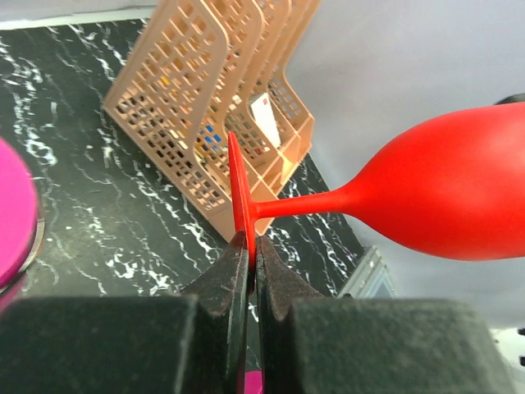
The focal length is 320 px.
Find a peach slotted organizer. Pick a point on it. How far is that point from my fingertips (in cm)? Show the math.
Where the fingertips would meet: at (252, 240), depth ≈ 14.9 cm
Peach slotted organizer: at (205, 57), depth ≈ 36.6 cm
Ahead = object depth − fingertip depth = 36.6 − 14.9 = 21.7 cm
Right of the fingertips ≈ -5.6 cm
Down from the fingertips ≈ -18.1 cm
Total distance = √(ahead² + right² + down²) = √(21.7² + (-5.6)² + (-18.1)²) = 28.8 cm
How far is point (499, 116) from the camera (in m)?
0.142
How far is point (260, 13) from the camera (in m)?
0.380
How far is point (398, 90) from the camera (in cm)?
68.9
